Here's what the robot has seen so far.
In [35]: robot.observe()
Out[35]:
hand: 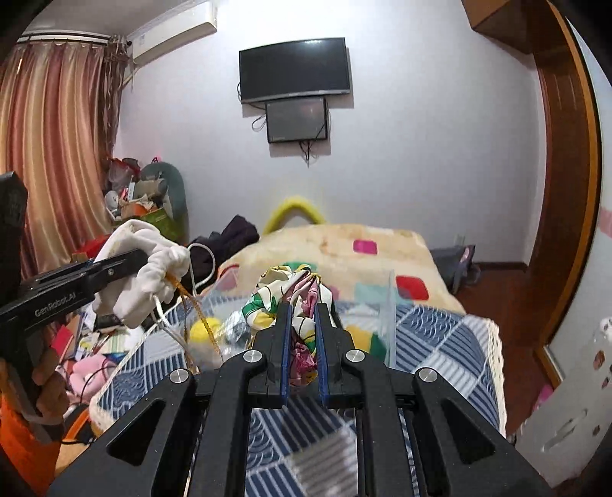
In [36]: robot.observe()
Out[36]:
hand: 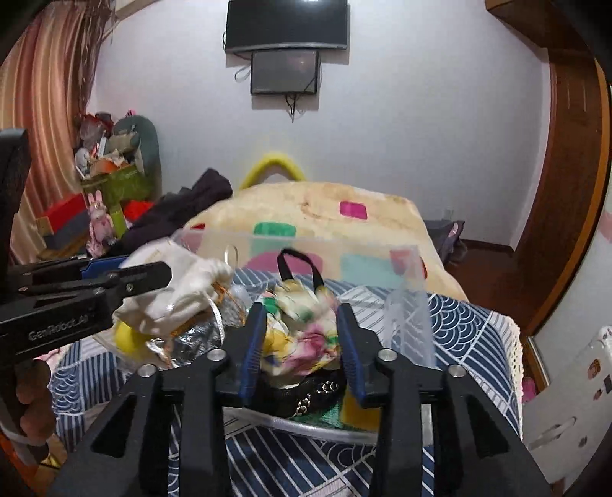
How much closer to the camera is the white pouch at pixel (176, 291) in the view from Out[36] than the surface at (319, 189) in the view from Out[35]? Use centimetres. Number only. 144
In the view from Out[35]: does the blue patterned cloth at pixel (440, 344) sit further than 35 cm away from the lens No.
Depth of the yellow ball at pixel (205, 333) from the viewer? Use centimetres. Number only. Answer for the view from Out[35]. 26
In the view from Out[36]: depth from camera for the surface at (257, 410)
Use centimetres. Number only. 11
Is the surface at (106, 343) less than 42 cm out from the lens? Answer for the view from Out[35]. No.
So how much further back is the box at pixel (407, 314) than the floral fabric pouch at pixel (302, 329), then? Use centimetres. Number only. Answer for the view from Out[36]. 4
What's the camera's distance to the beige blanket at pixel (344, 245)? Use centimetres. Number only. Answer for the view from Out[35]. 83
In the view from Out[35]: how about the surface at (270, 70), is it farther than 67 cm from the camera Yes.
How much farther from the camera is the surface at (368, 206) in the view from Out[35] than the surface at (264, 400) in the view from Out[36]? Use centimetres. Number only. 147
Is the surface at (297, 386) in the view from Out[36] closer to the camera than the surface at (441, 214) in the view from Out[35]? Yes.
